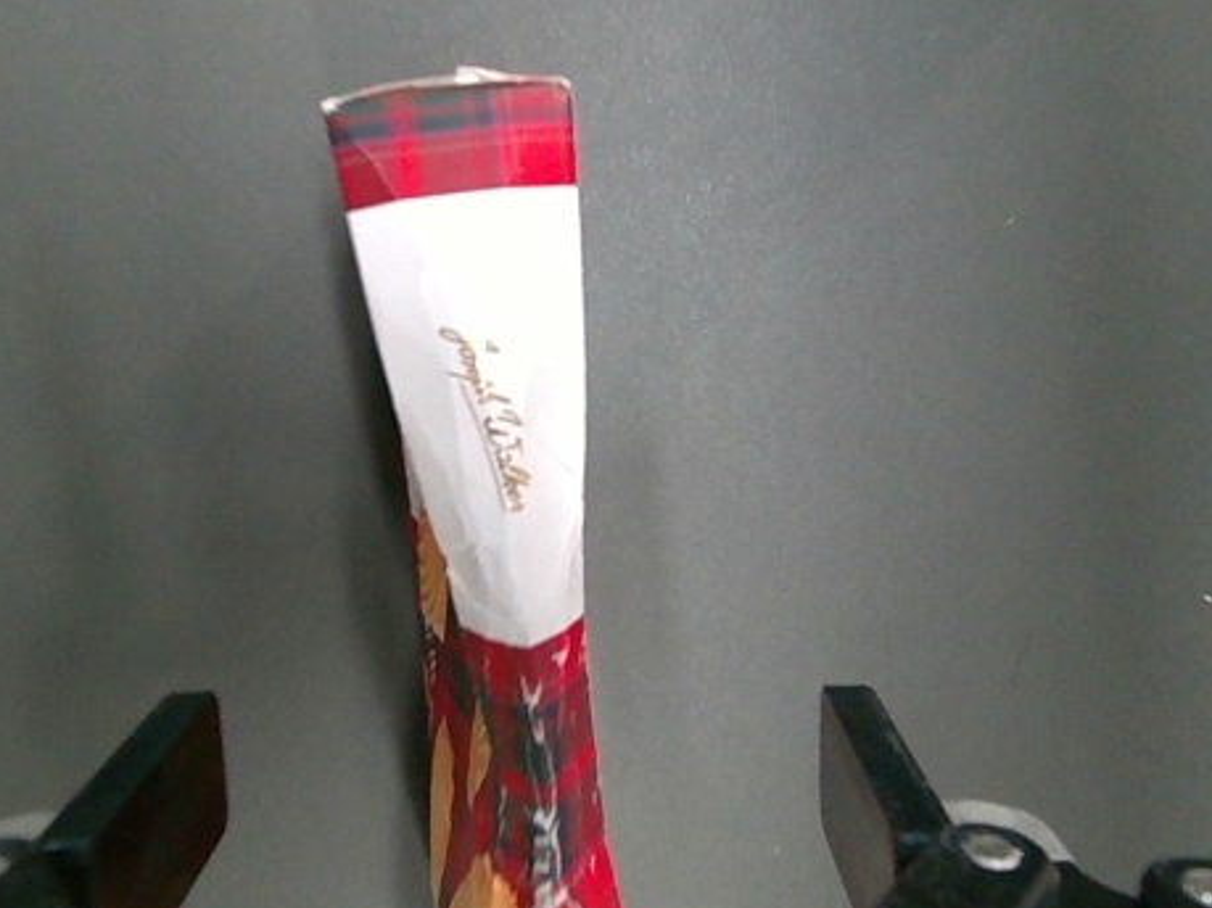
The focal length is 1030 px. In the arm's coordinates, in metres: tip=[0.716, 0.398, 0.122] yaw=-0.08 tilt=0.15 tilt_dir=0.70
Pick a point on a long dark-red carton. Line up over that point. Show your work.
Long dark-red carton: at (489, 386)
Spot straight below the gripper: (511, 683)
Gap right in the picture ≈ -0.003 m
Gap up in the picture ≈ 0.049 m
Picture right, in the arm's axes = (cos(yaw), sin(yaw)) = (cos(-0.08), sin(-0.08)) = (0.997, -0.080)
Picture up, in the arm's axes = (-sin(yaw), cos(yaw)) = (0.080, 0.997)
Move = gap right × picture right + gap up × picture up = -0.003 × (0.997, -0.080) + 0.049 × (0.080, 0.997) = (0.001, 0.049) m
Goal = tip + move = (0.716, 0.398) + (0.001, 0.049) = (0.717, 0.447) m
Length of the move = √(0.001² + 0.049²) = 0.049 m
Lined up before the move (within 0.02 m)? 0.049 ≥ 0.02, so no
